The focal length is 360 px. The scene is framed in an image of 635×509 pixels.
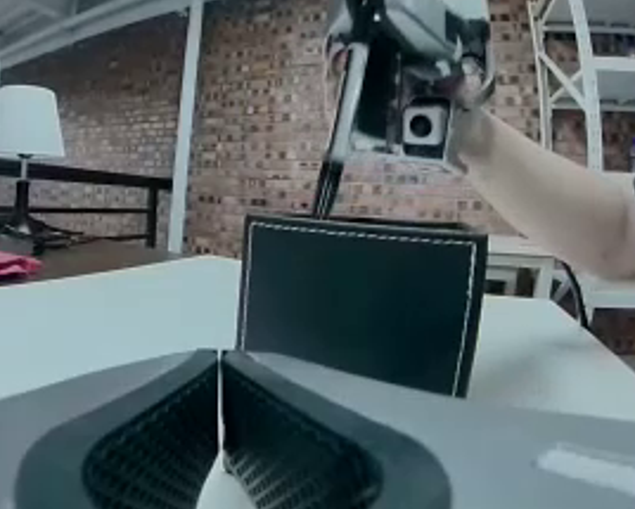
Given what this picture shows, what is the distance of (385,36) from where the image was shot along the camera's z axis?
19.8 cm

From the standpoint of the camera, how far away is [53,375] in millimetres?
204

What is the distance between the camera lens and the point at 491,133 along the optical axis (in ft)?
0.90

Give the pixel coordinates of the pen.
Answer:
(332, 164)

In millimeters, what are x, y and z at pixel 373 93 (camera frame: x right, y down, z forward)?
(40, -103, 224)

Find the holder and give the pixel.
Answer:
(363, 306)

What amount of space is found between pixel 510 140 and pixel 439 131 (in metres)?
0.08

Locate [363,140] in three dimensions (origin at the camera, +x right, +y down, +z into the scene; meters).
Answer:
(0.032, -0.073, 0.231)

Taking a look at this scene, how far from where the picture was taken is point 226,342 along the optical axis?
332 millimetres

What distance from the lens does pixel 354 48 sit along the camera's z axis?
0.636 feet

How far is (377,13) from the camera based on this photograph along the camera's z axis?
0.598 ft

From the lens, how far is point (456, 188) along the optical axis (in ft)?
6.33

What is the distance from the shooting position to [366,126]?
0.23 m
